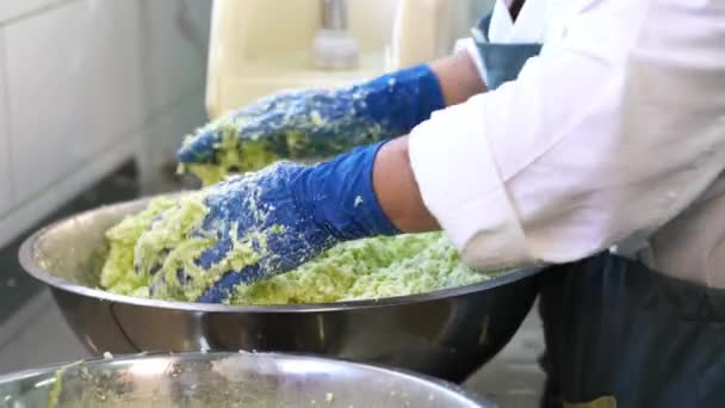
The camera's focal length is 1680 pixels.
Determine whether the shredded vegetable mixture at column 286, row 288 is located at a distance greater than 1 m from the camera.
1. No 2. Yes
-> 2. Yes
